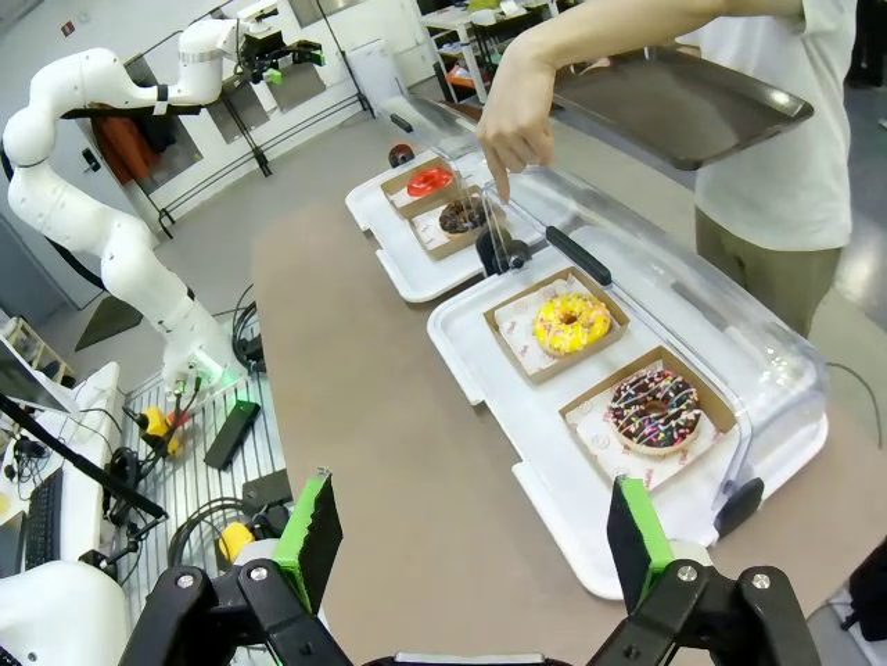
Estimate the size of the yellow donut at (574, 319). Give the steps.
Real size ≈ 9.4 cm
Edge pixels: (537, 339), (605, 305)
Size in the image = sqrt((605 - 537)^2 + (339 - 305)^2) = 76 px
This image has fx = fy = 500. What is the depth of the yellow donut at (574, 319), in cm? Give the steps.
Distance = focal length * real size / size in the image = 500 * 9.4 / 76 = 61.8 cm
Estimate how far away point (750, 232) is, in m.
0.62
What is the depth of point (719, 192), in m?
0.64
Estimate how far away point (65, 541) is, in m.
0.78
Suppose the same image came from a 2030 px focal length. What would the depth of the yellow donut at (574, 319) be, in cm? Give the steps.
Distance = focal length * real size / size in the image = 2030 * 9.4 / 76 = 251.1 cm
